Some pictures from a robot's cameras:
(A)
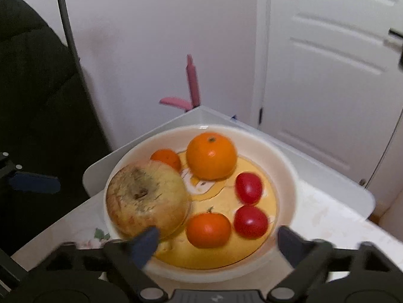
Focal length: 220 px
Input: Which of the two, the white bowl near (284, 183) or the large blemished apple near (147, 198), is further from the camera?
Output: I think the white bowl.
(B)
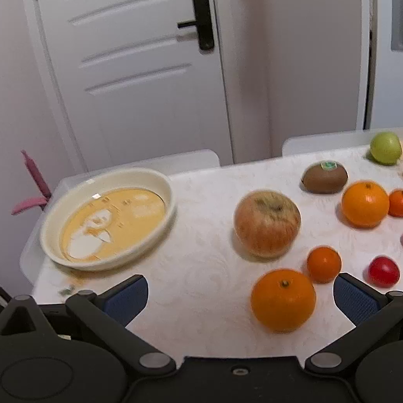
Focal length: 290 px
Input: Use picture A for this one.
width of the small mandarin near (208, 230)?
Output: It measures about 1.6 inches.
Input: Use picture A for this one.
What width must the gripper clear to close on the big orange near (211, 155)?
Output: About 2.2 inches.
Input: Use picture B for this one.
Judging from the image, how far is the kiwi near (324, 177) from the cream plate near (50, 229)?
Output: About 15.2 inches, straight-line.
